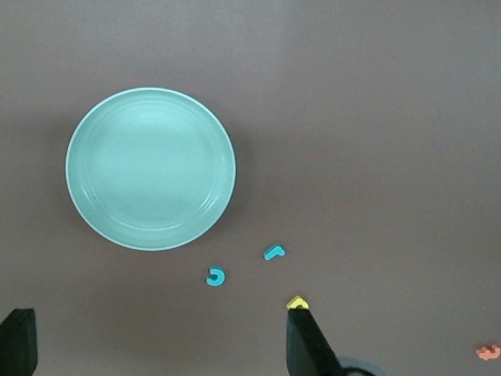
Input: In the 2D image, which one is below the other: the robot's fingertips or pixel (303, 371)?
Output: In the 2D image, pixel (303, 371) is below the robot's fingertips.
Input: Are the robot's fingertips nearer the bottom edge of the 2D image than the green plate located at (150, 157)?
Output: Yes.
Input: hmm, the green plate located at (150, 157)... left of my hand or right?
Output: The green plate? left.
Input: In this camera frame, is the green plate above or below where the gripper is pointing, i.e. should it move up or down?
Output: The gripper should go up.
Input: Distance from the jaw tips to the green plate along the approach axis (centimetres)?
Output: The green plate is 35.6 centimeters ahead.
